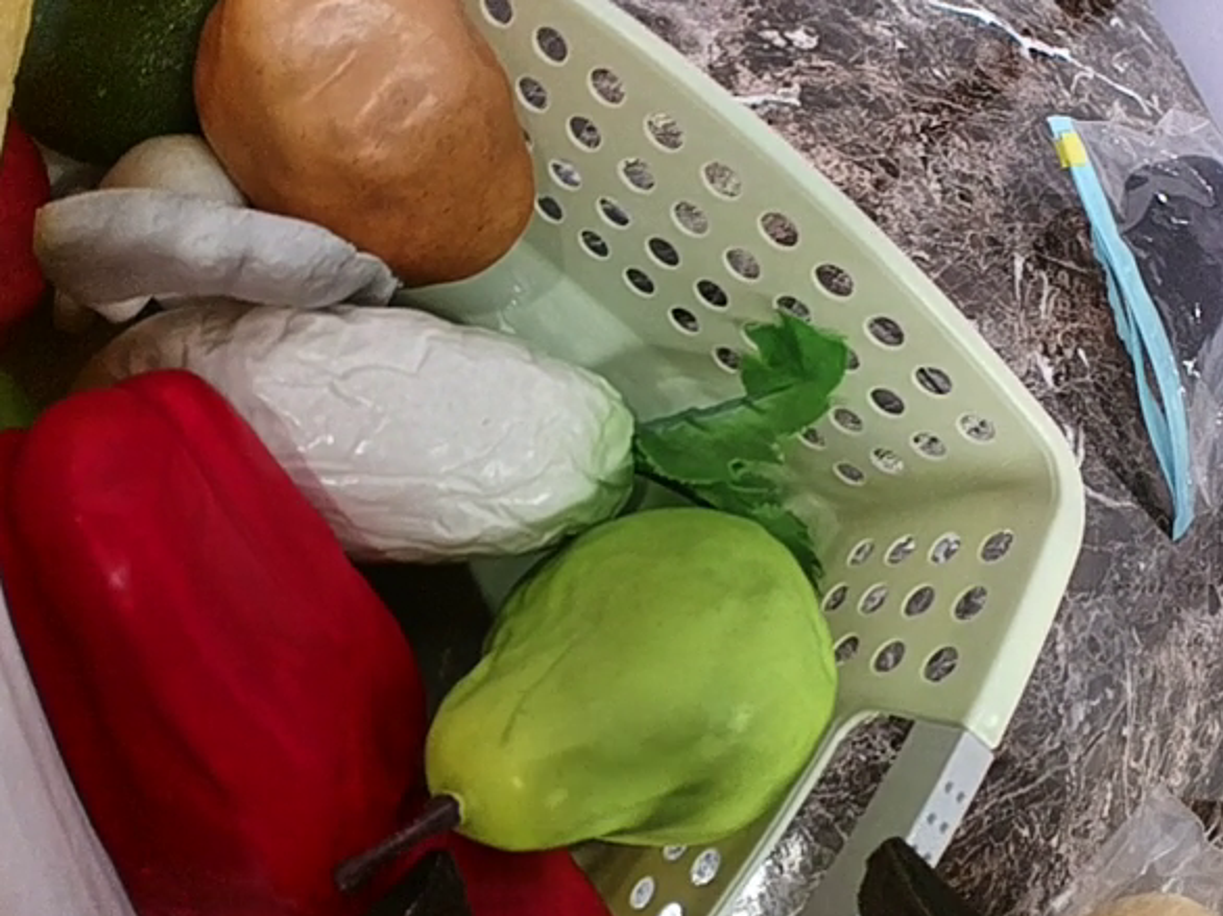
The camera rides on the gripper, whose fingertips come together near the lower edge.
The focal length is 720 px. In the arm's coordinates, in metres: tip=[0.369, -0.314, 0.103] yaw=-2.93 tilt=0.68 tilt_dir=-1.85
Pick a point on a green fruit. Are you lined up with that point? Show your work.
Green fruit: pixel (648, 700)
Spot straight below the gripper: (629, 850)
Gap right in the picture ≈ 0.000 m
Gap up in the picture ≈ 0.025 m
Picture right, in the arm's axes = (cos(yaw), sin(yaw)) = (cos(-2.93), sin(-2.93)) = (-0.978, -0.210)
Picture up, in the arm's axes = (-sin(yaw), cos(yaw)) = (0.210, -0.978)
Move = gap right × picture right + gap up × picture up = 0.000 × (-0.978, -0.210) + 0.025 × (0.210, -0.978) = (0.005, -0.024) m
New position = tip + move = (0.369, -0.314) + (0.005, -0.024) = (0.374, -0.338) m
Length of the move = √(0.005² + (-0.024)²) = 0.025 m
Lined up (within 0.02 m)? 0.025 ≥ 0.02, so no
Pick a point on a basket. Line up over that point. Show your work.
Basket: pixel (683, 224)
Spot straight below the gripper: (629, 850)
Gap right in the picture ≈ 0.018 m
Gap up in the picture ≈ 0.120 m
Picture right, in the arm's axes = (cos(yaw), sin(yaw)) = (cos(-2.93), sin(-2.93)) = (-0.978, -0.210)
Picture up, in the arm's axes = (-sin(yaw), cos(yaw)) = (0.210, -0.978)
Move = gap right × picture right + gap up × picture up = 0.018 × (-0.978, -0.210) + 0.120 × (0.210, -0.978) = (0.008, -0.121) m
New position = tip + move = (0.369, -0.314) + (0.008, -0.121) = (0.377, -0.435) m
Length of the move = √(0.008² + (-0.121)²) = 0.121 m
Lined up to begin with (within 0.02 m)? 0.121 ≥ 0.02, so no
